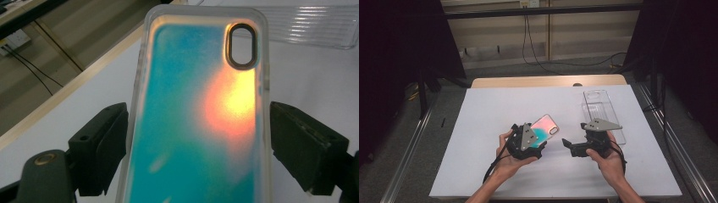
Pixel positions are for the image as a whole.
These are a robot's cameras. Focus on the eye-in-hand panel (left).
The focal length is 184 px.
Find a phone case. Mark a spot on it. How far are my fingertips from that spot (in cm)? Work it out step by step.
Where the fingertips would meet: at (195, 113), depth ≈ 11.4 cm
Phone case: at (199, 111), depth ≈ 9.1 cm
Ahead = object depth - fingertip depth = 9.1 - 11.4 = -2.3 cm
Right of the fingertips ≈ 0.0 cm
Down from the fingertips ≈ -0.3 cm
Distance = sqrt(ahead^2 + right^2 + down^2) = sqrt((-2.3)^2 + 0.0^2 + (-0.3)^2) = 2.3 cm
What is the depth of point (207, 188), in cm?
8.2
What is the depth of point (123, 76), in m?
0.33
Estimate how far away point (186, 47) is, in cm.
10.1
